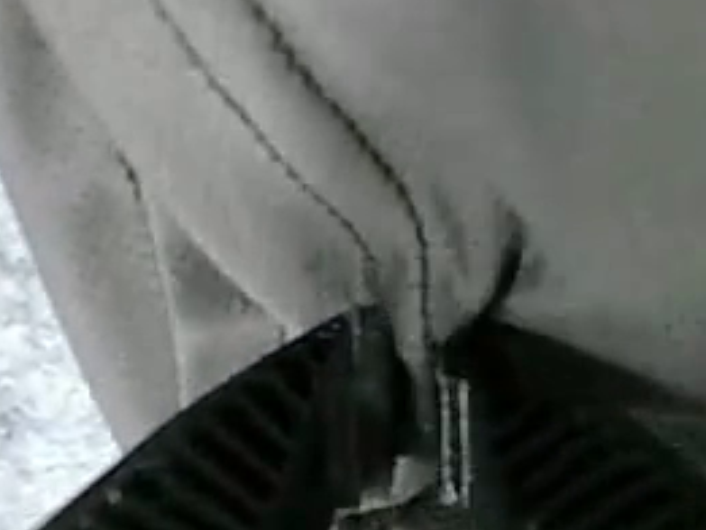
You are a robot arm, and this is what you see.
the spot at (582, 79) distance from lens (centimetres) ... 13.7
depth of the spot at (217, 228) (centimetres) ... 15.3
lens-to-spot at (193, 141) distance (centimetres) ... 14.7
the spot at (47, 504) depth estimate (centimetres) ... 15.4
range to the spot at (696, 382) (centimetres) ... 15.7
